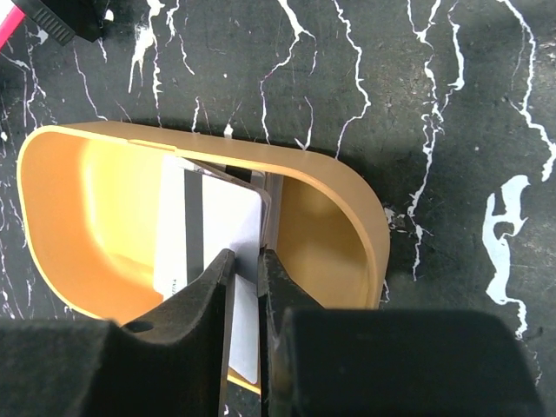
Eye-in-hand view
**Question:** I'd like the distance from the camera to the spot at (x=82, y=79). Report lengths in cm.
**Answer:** It's 21.3 cm away.

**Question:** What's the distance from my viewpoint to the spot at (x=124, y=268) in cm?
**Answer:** The spot at (x=124, y=268) sits about 23.2 cm away.

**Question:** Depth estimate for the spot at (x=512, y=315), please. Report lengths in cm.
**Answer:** The spot at (x=512, y=315) sits about 15.2 cm away.

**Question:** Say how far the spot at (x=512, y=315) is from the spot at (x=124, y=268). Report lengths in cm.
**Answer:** approx 20.6 cm

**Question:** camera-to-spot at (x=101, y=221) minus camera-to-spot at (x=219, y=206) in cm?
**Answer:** The spot at (x=101, y=221) is farther by 7.9 cm.

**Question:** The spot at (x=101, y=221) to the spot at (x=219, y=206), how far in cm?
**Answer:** Around 11.7 cm, point to point.

